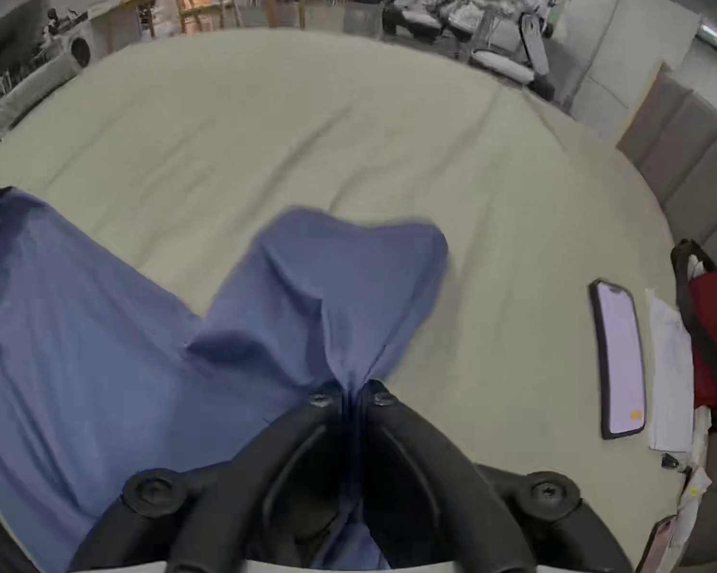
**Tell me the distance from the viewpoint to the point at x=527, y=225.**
9.5 in

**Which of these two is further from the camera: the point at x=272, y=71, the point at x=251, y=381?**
the point at x=272, y=71

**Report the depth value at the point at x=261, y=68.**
13.9 in

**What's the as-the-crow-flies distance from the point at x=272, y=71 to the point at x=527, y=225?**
17.9 in

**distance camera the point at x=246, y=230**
7.5 in

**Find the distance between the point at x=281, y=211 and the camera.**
8.0 in

